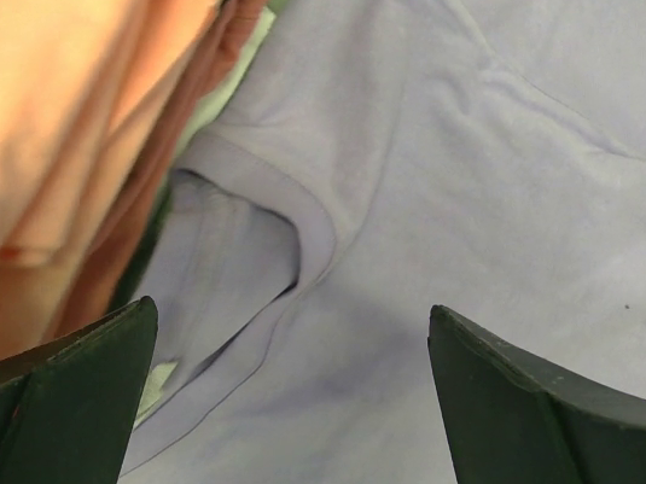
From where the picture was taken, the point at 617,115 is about 0.267 m away.
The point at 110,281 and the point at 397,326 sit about 0.142 m from each other.
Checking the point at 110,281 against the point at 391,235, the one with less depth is the point at 110,281.
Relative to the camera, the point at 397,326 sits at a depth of 0.248 m.
